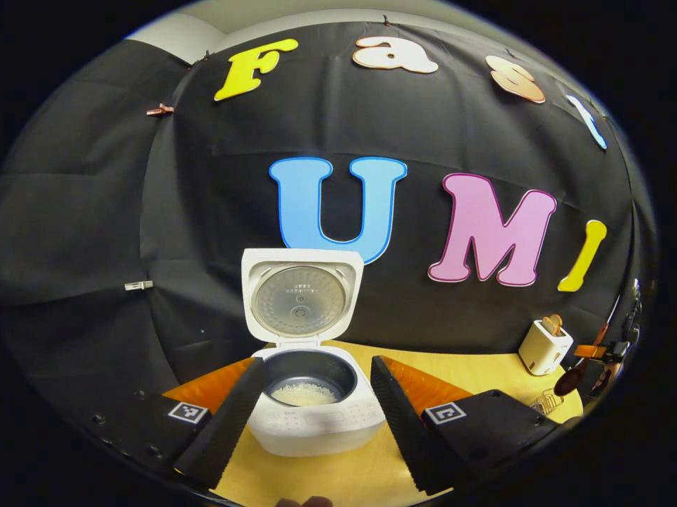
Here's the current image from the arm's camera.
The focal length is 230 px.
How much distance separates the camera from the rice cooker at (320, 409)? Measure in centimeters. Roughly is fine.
roughly 26 centimeters
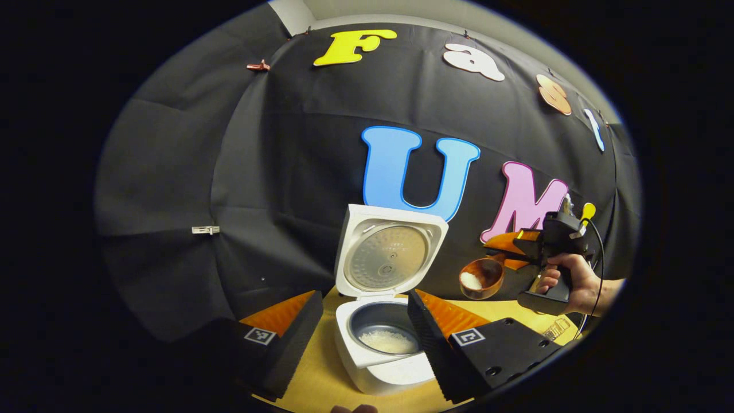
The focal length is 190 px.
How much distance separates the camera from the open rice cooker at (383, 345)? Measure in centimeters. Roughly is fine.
roughly 34 centimeters
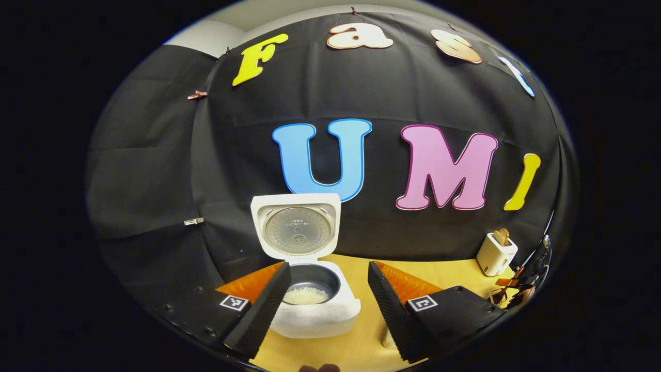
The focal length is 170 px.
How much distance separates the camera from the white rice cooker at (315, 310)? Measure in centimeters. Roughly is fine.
roughly 25 centimeters
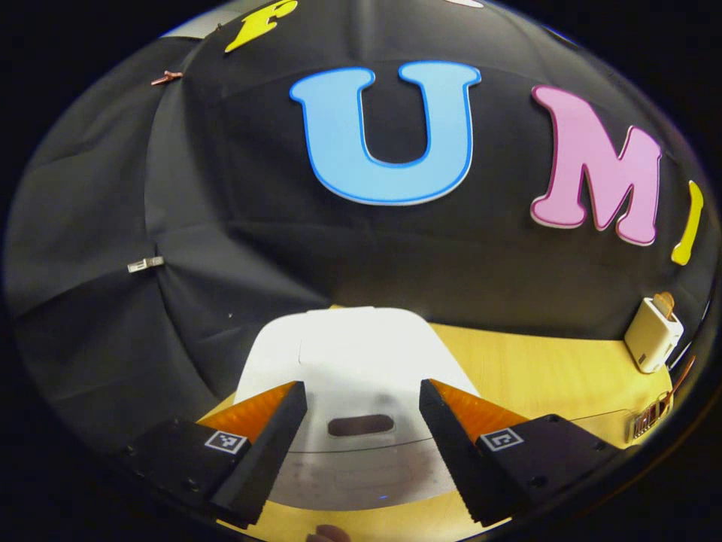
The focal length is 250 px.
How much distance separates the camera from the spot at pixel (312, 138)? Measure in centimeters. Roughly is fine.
roughly 38 centimeters
